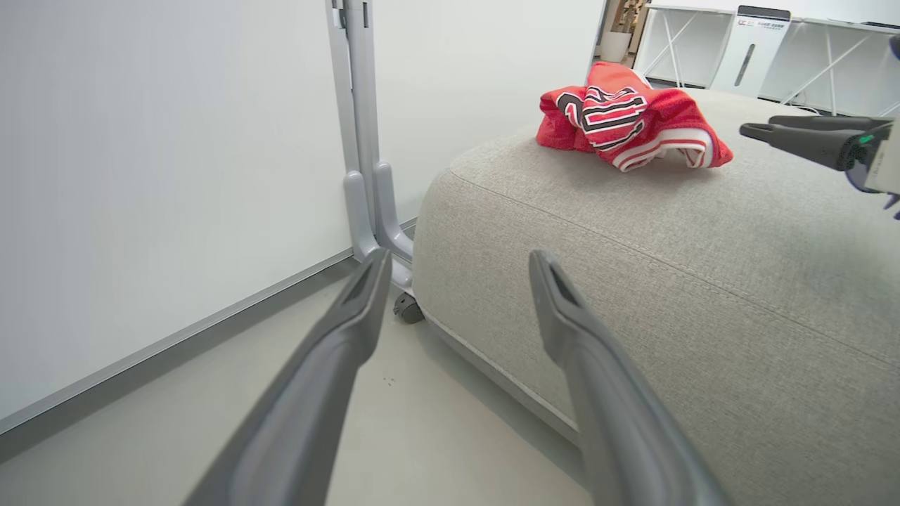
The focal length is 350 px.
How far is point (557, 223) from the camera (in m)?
0.336
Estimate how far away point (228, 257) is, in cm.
51.0
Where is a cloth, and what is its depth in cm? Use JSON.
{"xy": [614, 118], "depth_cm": 30.9}
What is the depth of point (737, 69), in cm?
267.9
